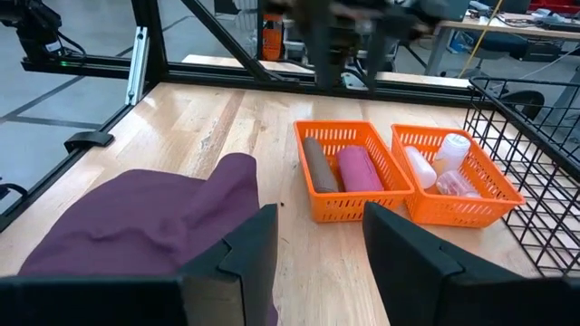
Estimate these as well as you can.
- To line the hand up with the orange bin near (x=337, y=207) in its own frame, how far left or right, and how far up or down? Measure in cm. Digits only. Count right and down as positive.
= 3.8, 9.7
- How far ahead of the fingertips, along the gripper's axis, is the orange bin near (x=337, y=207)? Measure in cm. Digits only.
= 17.9
